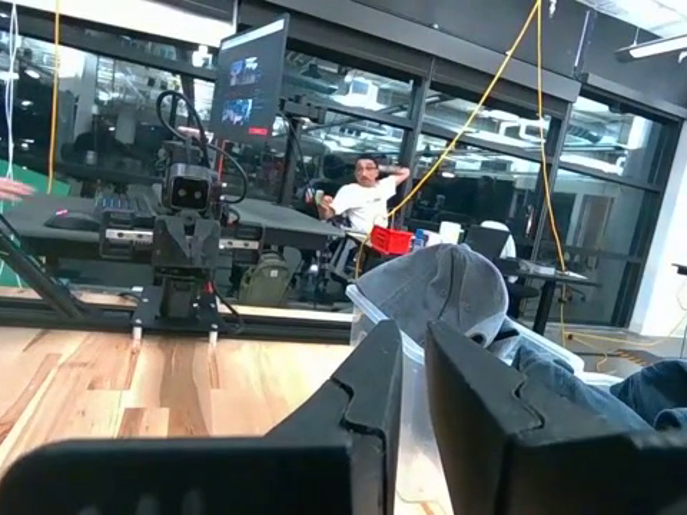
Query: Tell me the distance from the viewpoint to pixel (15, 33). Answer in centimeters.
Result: 317.3
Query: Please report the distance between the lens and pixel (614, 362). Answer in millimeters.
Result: 3735
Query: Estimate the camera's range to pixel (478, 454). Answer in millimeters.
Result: 69
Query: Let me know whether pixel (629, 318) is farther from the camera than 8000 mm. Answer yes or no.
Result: no
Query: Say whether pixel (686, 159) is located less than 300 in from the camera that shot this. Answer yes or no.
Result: yes
